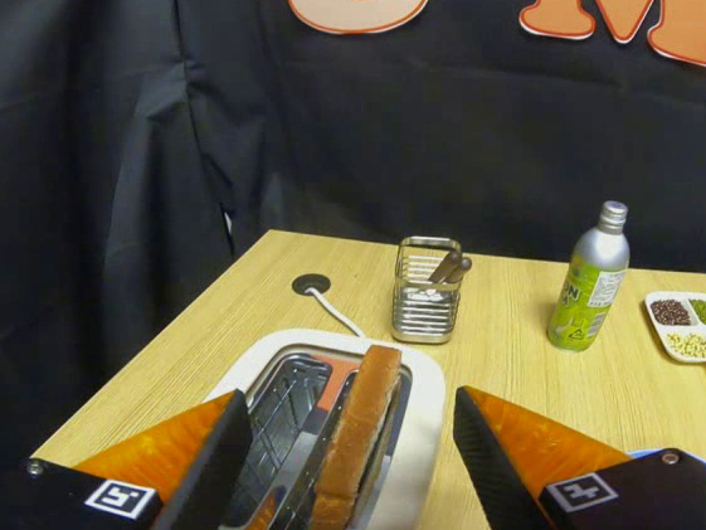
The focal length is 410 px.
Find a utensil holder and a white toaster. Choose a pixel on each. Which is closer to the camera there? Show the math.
Utensil holder: pixel (428, 288), depth ≈ 41.9 cm
White toaster: pixel (404, 528), depth ≈ 12.5 cm
Compare the depths: 12.5 < 41.9
Answer: white toaster
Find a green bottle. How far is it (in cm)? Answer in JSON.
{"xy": [588, 295], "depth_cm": 38.6}
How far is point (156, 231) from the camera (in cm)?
77.5
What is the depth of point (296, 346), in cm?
23.9
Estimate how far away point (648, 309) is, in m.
0.459
